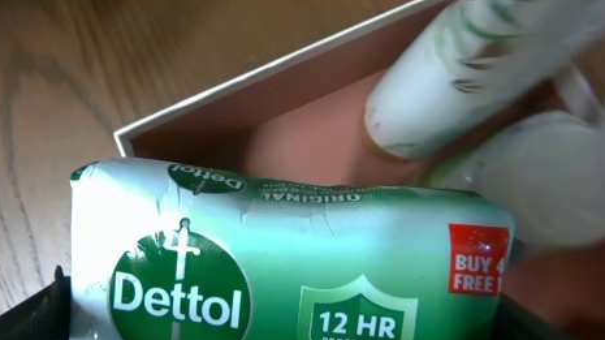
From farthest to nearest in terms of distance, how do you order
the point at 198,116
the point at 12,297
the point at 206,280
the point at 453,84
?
the point at 12,297
the point at 198,116
the point at 453,84
the point at 206,280

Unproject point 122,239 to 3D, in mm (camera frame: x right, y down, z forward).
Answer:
(-33, 12, 75)

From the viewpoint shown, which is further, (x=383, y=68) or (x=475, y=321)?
(x=383, y=68)

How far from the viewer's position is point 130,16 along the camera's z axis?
26.8cm

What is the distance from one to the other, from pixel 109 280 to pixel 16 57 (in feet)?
0.837

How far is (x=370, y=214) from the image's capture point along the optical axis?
3.08 inches

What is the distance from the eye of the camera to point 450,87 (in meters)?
0.136

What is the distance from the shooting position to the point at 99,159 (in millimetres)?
254

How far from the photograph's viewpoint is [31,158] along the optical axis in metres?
0.251

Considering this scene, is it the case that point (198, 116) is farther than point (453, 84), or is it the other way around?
point (198, 116)

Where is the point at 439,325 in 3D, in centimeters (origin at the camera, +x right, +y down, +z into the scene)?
(2.4, 2.7, 7.6)

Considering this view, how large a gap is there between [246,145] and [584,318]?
0.738 ft

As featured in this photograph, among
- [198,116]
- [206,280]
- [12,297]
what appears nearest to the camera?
[206,280]

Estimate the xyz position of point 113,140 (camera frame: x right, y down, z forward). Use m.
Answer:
(-0.118, -0.019, 0.256)

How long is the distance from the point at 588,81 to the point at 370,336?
289 millimetres

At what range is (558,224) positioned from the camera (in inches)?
5.77

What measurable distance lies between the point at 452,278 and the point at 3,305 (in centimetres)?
26.8

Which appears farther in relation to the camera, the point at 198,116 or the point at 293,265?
the point at 198,116

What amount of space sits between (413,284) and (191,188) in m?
0.043

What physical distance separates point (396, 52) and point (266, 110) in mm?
81

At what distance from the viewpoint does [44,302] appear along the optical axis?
7.6 centimetres

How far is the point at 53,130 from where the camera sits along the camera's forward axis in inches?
10.02

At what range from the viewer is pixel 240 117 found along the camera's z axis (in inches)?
8.97
